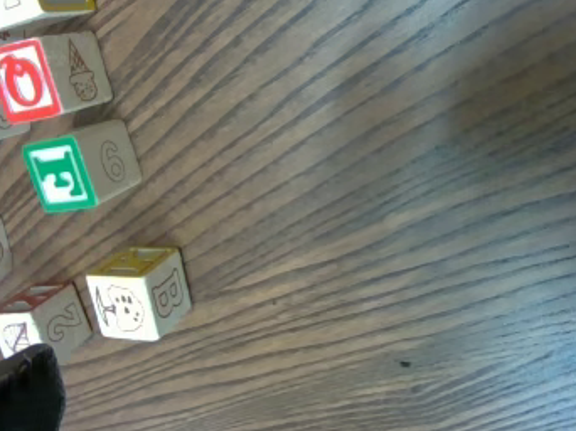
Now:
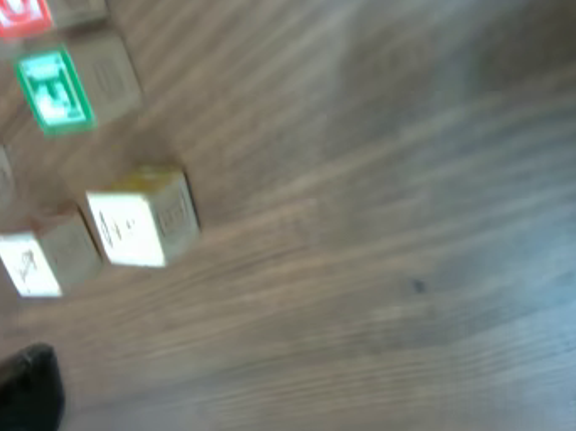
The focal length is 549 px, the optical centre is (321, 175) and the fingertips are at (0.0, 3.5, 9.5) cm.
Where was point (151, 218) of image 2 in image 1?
[145, 292]
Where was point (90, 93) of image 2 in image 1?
[92, 174]
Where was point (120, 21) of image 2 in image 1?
[125, 109]
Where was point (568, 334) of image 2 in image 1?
[548, 414]
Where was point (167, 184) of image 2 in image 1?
[162, 260]
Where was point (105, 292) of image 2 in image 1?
[94, 363]
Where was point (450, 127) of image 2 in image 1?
[433, 213]
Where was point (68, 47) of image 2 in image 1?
[75, 134]
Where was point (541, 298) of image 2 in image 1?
[522, 379]
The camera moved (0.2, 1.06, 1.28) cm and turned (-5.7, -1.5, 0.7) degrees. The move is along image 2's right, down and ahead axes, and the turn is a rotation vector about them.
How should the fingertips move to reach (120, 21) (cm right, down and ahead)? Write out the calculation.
In image 1: (125, 109)
Lens distortion: small
Without the rotation = (125, 109) rotated by (5.7, 1.5, -0.7) degrees = (137, 56)
Disparity in y = 56 - 21 = 35 px
Pixels from centre = 56 - 175 = -119 px
Depth = (focal length · move down - pixels from centre · move ahead) / disparity = (549 · 1.06 - (-119) · 1.28) / 35 = (581.94 - (-152.32)) / 35 = 734.26 / 35 = 21.0 cm
Right of the camera ≈ -7.8 cm
Down from the camera ≈ -6.0 cm
Offset = (right, down, depth) - fingertips = (-7.8, -6.0, 21.0) - (0.0, 3.5, 9.5) = (-7.8, -9.5, 11.5) cm
If I closed now, would that point be between the fingertips? no
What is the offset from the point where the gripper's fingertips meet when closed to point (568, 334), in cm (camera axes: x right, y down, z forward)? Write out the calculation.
In image 1: (548, 414)
Lens distortion: small, but the shift is too small to rely on once the turn is undone
Estimated depth ≈ 20.6 cm
Right of the camera = (x - centre x) · depth / focal length = (568 - 321) · 20.6 / 549 = 9.3 cm
Down from the camera = (y - centre y) · depth / focal length = (334 - 175) · 20.6 / 549 = 6.0 cm
Offset = (right, down, depth) - fingertips = (9.3, 6.0, 20.6) - (0.0, 3.5, 9.5) = (9.3, 2.5, 11.1) cm
If I closed now, would that point be between the fingertips? no
